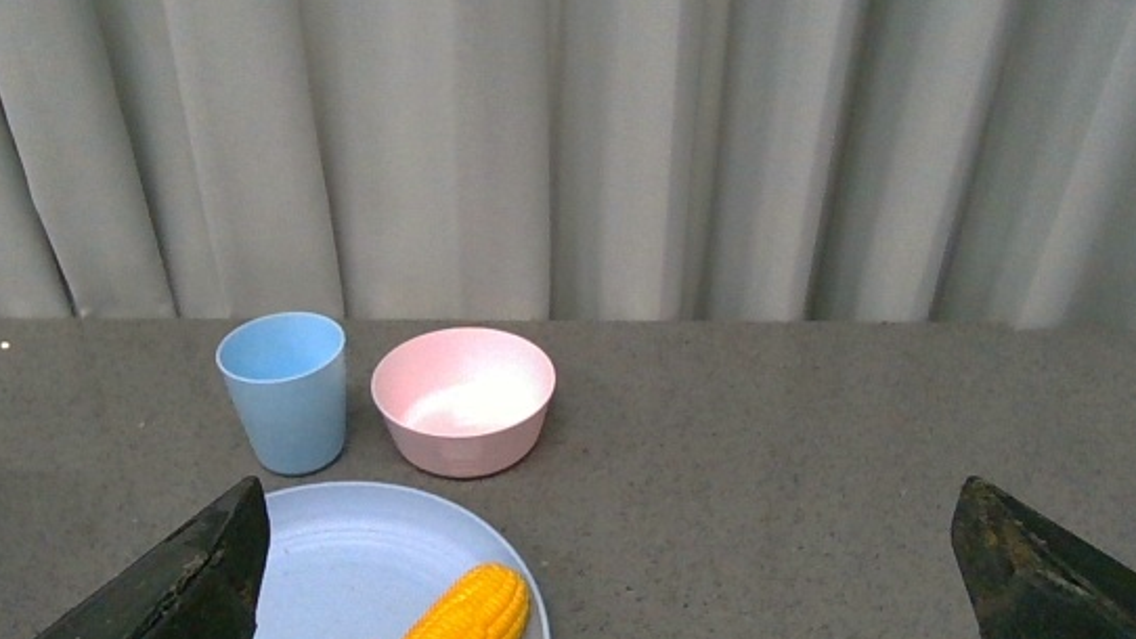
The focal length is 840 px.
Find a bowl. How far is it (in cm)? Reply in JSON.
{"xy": [464, 394], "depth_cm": 60.5}
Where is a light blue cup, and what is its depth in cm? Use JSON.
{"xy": [300, 443], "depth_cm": 52.5}
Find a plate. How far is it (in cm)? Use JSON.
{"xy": [365, 554], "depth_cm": 47.1}
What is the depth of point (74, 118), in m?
0.60
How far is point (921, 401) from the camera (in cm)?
60.2
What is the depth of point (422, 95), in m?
0.61
